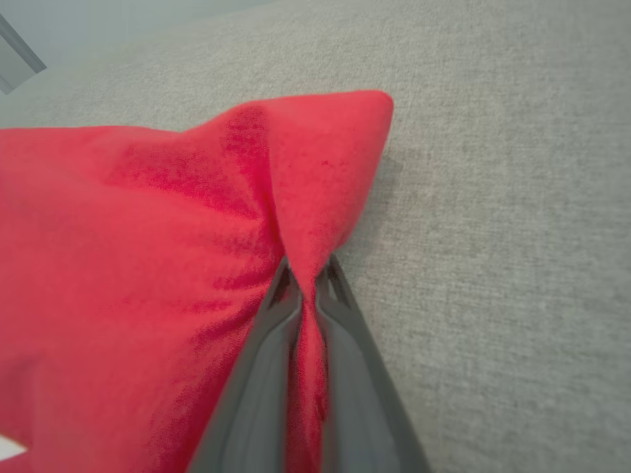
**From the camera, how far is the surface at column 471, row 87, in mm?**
141

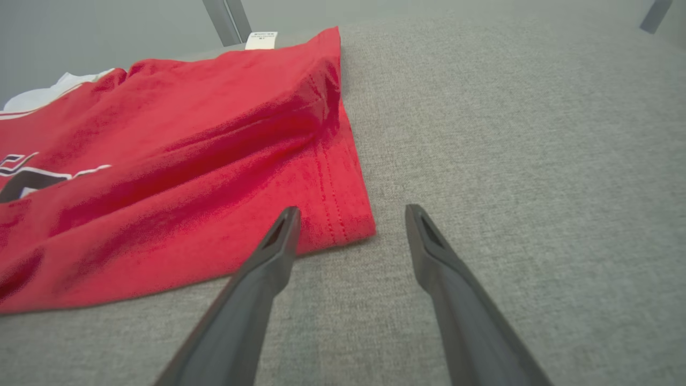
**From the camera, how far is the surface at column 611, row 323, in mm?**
89

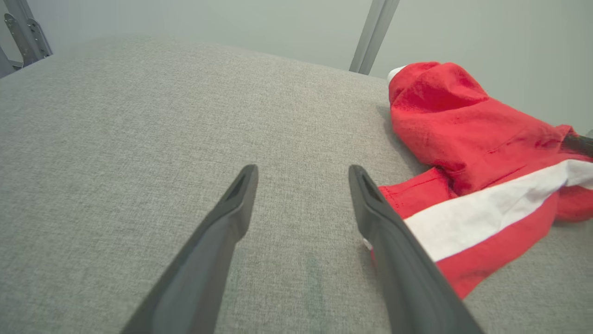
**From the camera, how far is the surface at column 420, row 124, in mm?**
211

